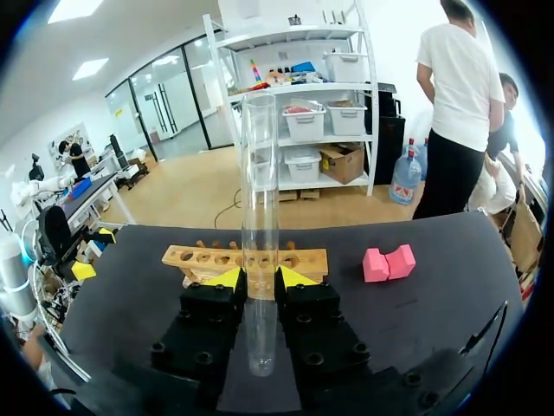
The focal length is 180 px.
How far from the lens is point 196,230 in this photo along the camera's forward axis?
412 mm

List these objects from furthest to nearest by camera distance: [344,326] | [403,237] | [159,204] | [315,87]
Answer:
1. [159,204]
2. [315,87]
3. [403,237]
4. [344,326]

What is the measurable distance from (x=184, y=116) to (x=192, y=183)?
68.92 inches

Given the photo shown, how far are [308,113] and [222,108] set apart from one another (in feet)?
8.08

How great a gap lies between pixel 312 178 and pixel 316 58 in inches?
45.06

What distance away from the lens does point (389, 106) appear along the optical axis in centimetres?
124.6

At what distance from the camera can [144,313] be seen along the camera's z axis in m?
0.24

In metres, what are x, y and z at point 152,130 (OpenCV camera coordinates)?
(-2.643, -1.671, 3.449)

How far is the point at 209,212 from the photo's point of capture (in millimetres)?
1807

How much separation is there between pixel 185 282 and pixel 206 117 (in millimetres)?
3476

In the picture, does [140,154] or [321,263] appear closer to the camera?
[321,263]

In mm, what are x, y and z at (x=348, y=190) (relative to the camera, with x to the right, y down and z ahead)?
(796, -113, 1646)

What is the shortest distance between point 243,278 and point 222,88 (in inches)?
55.27

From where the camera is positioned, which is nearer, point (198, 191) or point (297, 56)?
point (297, 56)

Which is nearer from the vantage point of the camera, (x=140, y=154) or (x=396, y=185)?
(x=396, y=185)

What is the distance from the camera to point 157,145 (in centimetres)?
366.4

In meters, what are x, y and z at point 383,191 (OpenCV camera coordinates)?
(1.155, -0.106, 1.528)

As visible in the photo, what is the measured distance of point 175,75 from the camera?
2.57 metres

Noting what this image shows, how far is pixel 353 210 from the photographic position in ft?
4.69

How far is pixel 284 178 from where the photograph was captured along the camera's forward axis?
5.364 ft

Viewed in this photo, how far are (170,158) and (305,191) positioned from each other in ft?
10.99

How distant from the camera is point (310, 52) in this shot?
1227 mm

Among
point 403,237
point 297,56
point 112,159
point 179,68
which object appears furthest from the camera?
point 112,159
